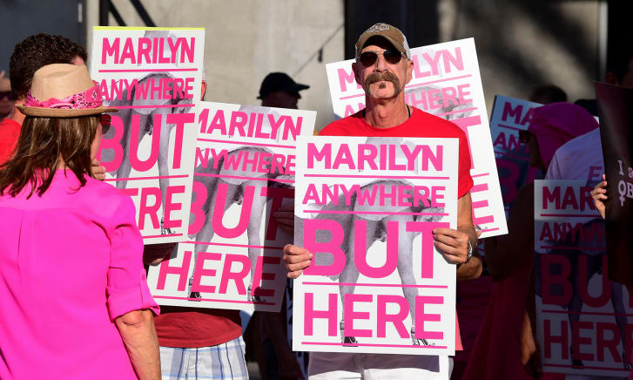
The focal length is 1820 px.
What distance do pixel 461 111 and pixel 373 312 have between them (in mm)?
1543

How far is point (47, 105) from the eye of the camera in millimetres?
5242

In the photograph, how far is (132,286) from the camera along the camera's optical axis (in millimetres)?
5211

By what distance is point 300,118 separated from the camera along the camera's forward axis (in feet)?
25.4

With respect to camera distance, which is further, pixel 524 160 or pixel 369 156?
pixel 524 160

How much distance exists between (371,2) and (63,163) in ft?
39.7

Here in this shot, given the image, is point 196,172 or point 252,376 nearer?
point 196,172

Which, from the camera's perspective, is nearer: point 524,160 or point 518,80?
point 524,160

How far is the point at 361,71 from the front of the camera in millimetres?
7371

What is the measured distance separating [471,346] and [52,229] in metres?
5.88

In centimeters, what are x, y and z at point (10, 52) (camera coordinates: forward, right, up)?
(1495, -250, 112)

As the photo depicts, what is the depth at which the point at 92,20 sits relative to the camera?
16828mm

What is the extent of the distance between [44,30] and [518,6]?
15.1ft

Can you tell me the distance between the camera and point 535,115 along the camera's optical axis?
9.66 meters

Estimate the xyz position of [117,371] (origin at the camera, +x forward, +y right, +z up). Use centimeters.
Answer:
(519, -57, -52)

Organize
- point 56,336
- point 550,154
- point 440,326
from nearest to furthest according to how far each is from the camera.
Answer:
point 56,336 → point 440,326 → point 550,154

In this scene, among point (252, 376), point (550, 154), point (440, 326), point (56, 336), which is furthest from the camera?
point (252, 376)

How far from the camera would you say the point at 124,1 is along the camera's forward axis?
17.2 metres

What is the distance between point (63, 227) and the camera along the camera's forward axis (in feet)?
16.6

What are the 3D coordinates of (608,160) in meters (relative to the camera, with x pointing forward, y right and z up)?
(6.44, 1.03, 0.10)

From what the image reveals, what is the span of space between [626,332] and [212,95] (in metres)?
10.4

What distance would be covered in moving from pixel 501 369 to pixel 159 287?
221 centimetres

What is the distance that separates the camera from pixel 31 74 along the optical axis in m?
7.14
